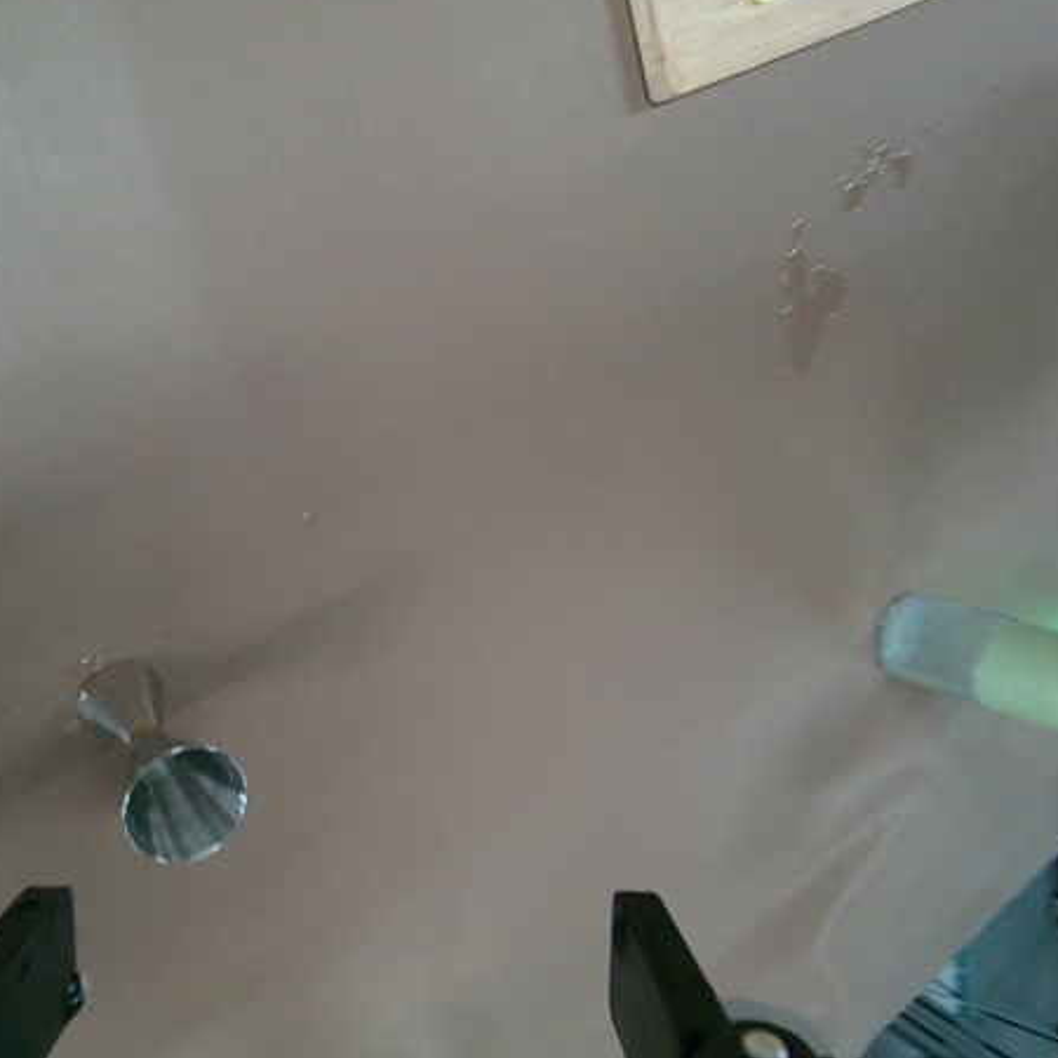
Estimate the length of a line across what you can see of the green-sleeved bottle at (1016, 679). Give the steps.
Real span: about 7.0 cm
Edges: (1006, 714), (1033, 624)
Span in pixels = sqrt((1033 - 1006)^2 + (714 - 624)^2) = 94 px
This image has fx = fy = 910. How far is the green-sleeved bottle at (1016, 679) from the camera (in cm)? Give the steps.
Distance from the camera = focal length * real span / span in pixels = 910 * 7.0 / 94 = 67.8 cm
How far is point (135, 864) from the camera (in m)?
0.465
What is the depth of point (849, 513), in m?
0.688
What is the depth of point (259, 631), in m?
0.470
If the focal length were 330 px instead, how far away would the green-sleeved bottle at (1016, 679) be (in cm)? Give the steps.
Distance from the camera = focal length * real span / span in pixels = 330 * 7.0 / 94 = 24.6 cm
